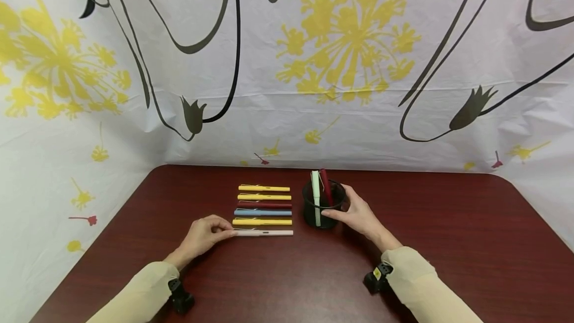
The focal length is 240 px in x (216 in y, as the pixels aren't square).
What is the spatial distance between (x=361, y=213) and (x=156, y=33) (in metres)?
0.53

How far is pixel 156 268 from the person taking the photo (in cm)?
38.6

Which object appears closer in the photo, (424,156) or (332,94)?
(332,94)

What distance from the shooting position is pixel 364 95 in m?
0.49

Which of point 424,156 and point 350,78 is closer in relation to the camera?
point 350,78

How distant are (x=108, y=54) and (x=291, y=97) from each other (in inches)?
15.15

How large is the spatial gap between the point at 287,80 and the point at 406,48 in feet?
0.71

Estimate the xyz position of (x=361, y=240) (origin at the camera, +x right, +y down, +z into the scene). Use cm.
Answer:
(15.6, 18.5, 50.8)

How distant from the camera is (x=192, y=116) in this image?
0.54 metres

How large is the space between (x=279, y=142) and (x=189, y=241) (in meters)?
0.32

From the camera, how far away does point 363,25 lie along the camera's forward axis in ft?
1.30

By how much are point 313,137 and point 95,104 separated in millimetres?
489

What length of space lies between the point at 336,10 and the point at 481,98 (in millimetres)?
350

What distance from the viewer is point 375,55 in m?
0.43

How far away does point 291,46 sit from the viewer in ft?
1.39

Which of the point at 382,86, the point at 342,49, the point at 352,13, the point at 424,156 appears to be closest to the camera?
the point at 352,13

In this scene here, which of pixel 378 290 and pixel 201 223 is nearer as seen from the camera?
pixel 378 290

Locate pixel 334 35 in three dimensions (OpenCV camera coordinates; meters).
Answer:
(0.080, -0.240, 0.405)

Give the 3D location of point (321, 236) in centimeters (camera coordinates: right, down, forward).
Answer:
(7.5, 18.4, 52.5)

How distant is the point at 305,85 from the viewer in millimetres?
474

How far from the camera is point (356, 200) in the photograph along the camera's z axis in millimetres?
479

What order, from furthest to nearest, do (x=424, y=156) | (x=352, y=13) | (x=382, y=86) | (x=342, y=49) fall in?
(x=424, y=156) → (x=382, y=86) → (x=342, y=49) → (x=352, y=13)

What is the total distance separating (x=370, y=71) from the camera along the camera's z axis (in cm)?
45.0
